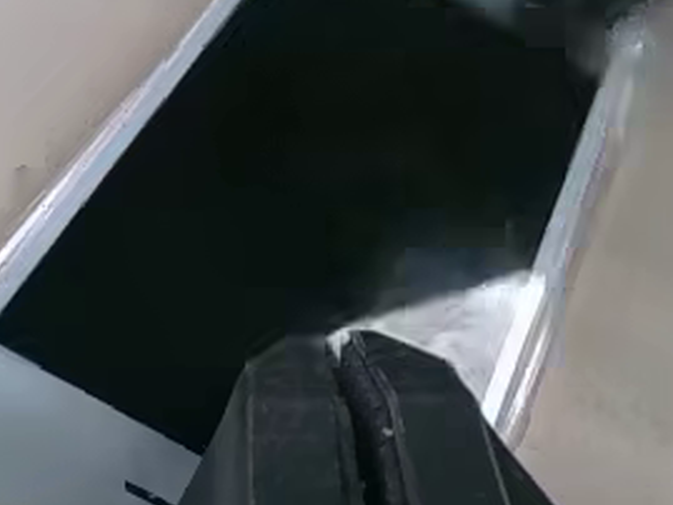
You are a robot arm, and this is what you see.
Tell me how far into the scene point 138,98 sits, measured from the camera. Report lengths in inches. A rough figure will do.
5

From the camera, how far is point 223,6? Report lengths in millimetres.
140

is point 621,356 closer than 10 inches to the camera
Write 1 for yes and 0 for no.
1

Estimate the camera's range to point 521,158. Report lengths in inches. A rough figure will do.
5

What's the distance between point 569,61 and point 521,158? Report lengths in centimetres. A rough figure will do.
2

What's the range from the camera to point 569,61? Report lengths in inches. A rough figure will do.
6

